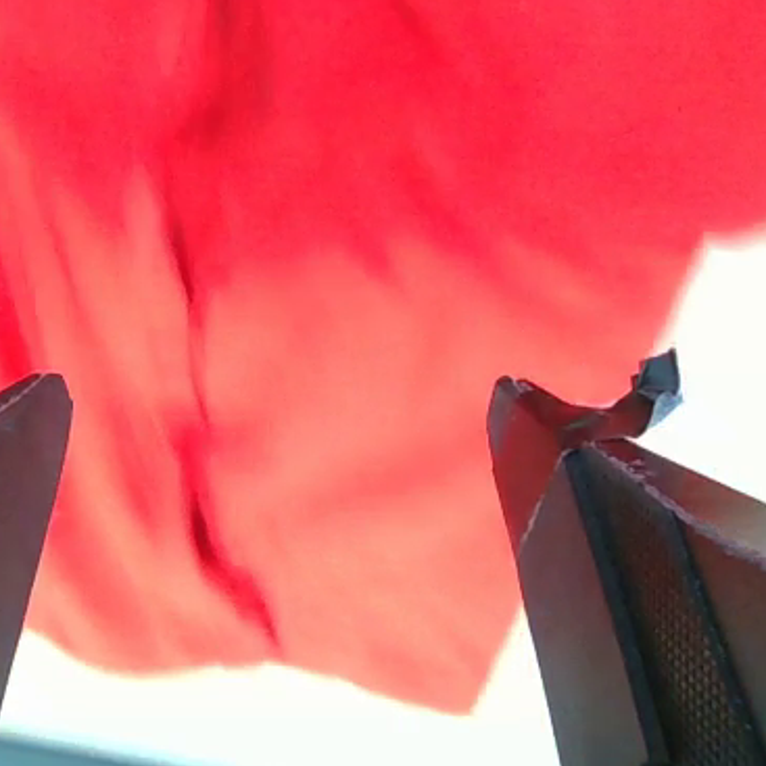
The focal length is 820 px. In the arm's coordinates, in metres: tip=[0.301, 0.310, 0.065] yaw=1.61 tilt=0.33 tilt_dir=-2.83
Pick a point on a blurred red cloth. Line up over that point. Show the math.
Blurred red cloth: pixel (307, 111)
Going straight down, the gripper lands at: (294, 273)
Gap right in the image ≈ 0.003 m
Gap up in the image ≈ 0.041 m
Image right, in the arm's axes = (cos(yaw), sin(yaw)) = (cos(1.61), sin(1.61)) = (-0.039, 0.999)
Image up, in the arm's axes = (-sin(yaw), cos(yaw)) = (-0.999, -0.039)
Move = gap right × image right + gap up × image up = 0.003 × (-0.039, 0.999) + 0.041 × (-0.999, -0.039) = (-0.041, 0.001) m
New position = tip + move = (0.301, 0.310) + (-0.041, 0.001) = (0.260, 0.311) m
Length of the move = √((-0.041)² + 0.001²) = 0.041 m
Already lined up (within 0.02 m)? 0.041 ≥ 0.02, so no
